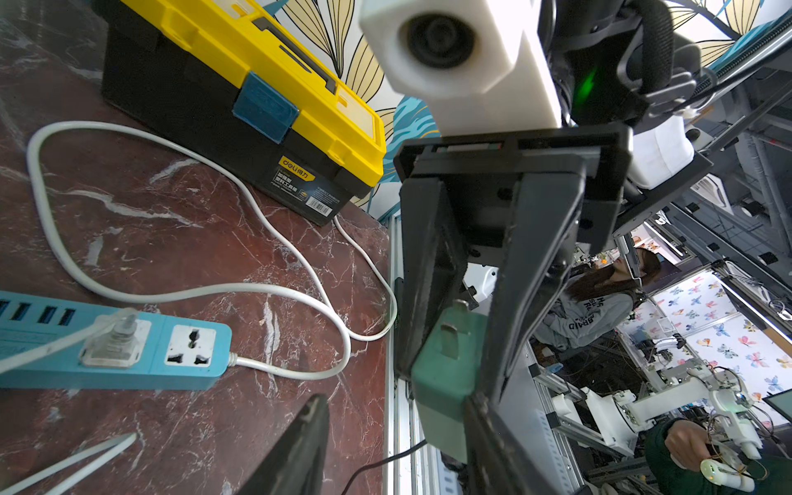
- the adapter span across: 2.3 centimetres
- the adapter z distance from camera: 10.0 centimetres
